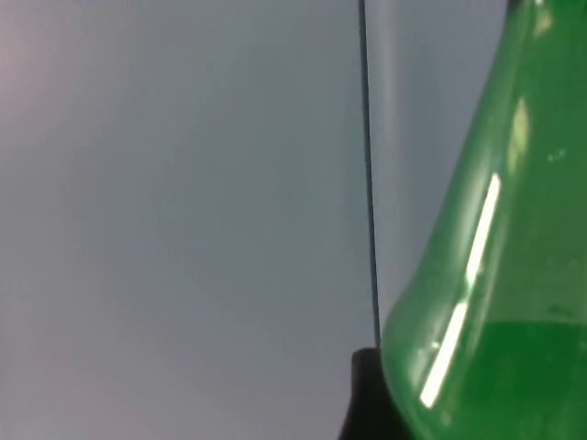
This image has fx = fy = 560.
Need depth of pixel (106, 53) from the camera.
[A] 0.367 m
[B] 1.695 m
[C] 0.788 m
[D] 0.171 m
[A]

How far does pixel (121, 260) lie from the point of view of this shot?
[A] 0.380 m
[B] 0.832 m
[A]

Pixel (24, 218) is how far from the camera?
[A] 0.138 m
[B] 0.393 m
[C] 0.233 m
[B]

What's the range from the camera to pixel (324, 80)?
[A] 0.126 m
[B] 0.076 m
[C] 0.345 m
[D] 0.209 m
[C]

Looking at this photo, what's the depth of pixel (249, 101)?
[A] 0.246 m
[B] 0.172 m
[C] 0.503 m
[D] 0.352 m
[D]

How far away from the viewer does pixel (326, 104) sit?
[A] 0.567 m
[B] 0.347 m
[B]

Is pixel (206, 108) at less than 0.17 m from the camera?
[A] No
[B] Yes
[A]

